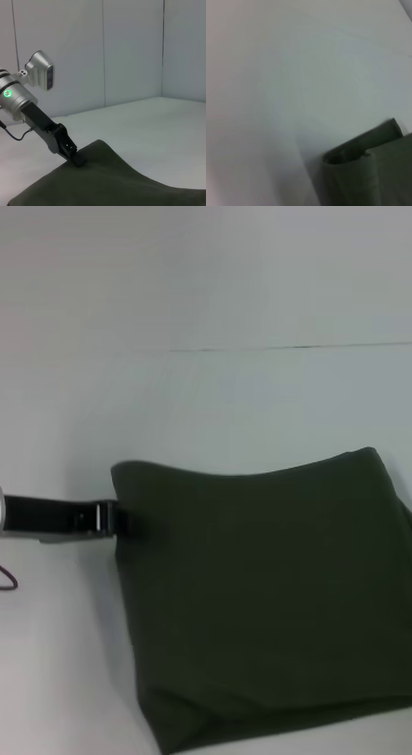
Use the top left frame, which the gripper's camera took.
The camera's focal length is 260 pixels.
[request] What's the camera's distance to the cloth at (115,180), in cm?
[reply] Looks like 46.0 cm.
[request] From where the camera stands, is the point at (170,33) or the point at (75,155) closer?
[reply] Pretty sure it's the point at (75,155).
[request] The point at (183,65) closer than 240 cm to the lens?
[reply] yes
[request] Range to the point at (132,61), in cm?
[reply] The camera is 127.2 cm from the point at (132,61).
